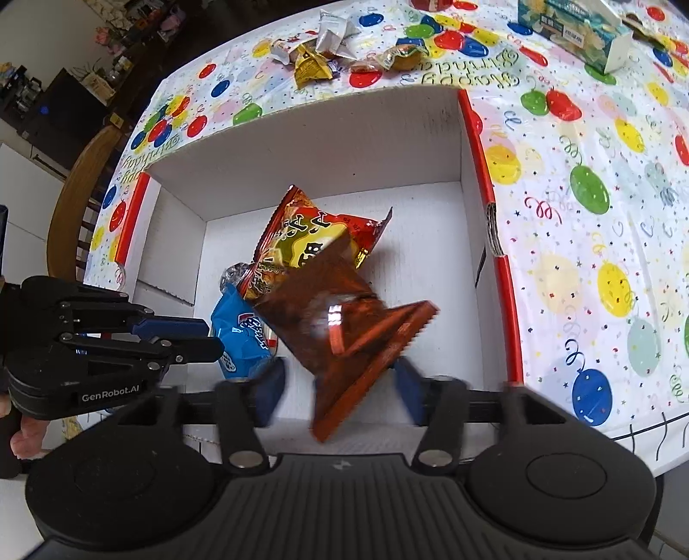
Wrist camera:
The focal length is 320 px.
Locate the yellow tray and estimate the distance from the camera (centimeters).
I can't spot any yellow tray.
What's the camera depth reading for the balloon-print birthday cloth near (x=589, y=186)?
about 22.7cm
Find the depth of the brown foil bag.
about 13.8cm
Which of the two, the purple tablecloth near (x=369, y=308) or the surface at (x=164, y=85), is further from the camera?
I can't spot any purple tablecloth.
Camera distance of the surface at (x=422, y=253)?
about 26.1cm
